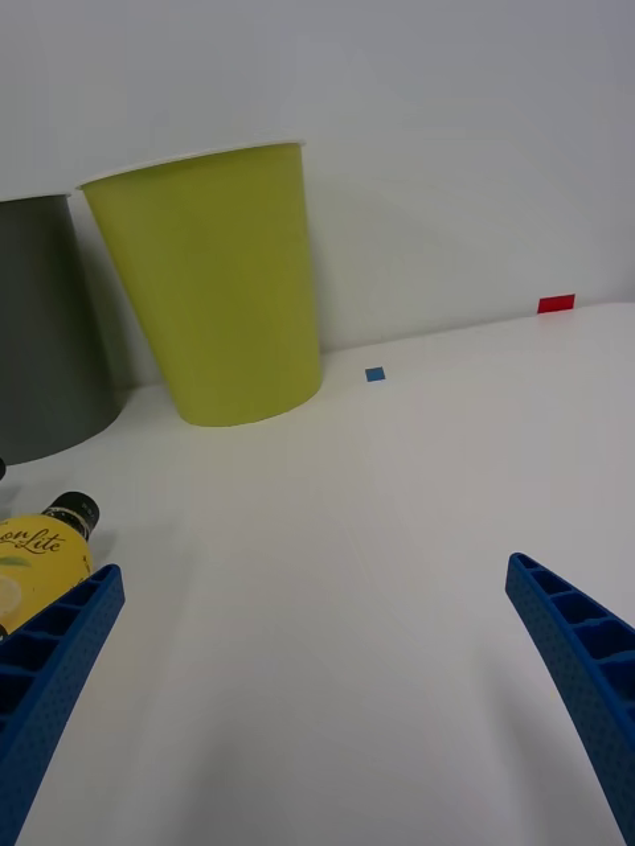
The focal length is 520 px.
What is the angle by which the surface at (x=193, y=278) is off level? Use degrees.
84
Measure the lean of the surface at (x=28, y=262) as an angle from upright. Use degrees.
10
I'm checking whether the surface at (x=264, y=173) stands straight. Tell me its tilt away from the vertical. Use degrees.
12
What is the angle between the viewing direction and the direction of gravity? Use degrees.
65
